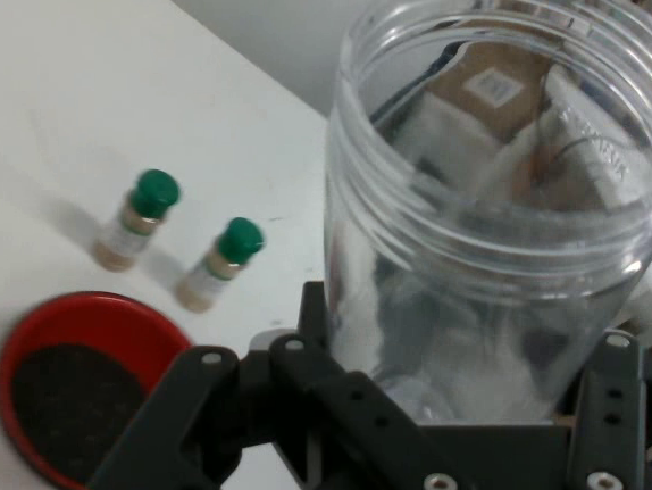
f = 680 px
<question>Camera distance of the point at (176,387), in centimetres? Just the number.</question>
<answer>12.9</answer>
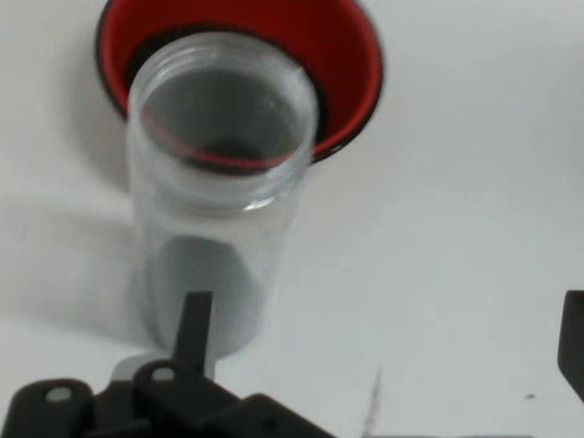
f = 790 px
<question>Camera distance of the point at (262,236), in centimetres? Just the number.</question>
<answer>29.1</answer>
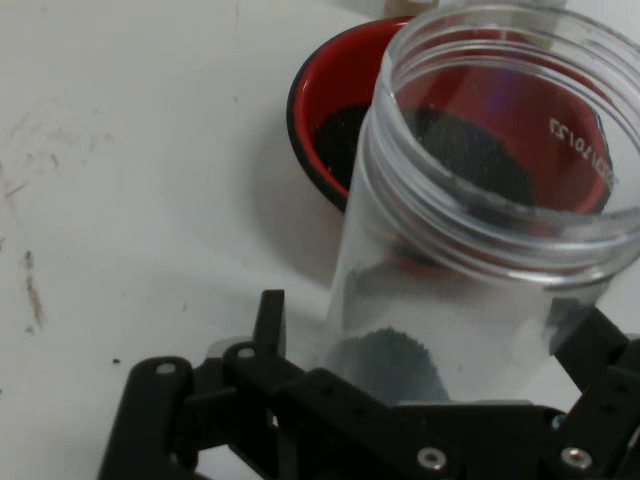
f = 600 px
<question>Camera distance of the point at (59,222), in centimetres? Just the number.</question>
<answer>30.1</answer>
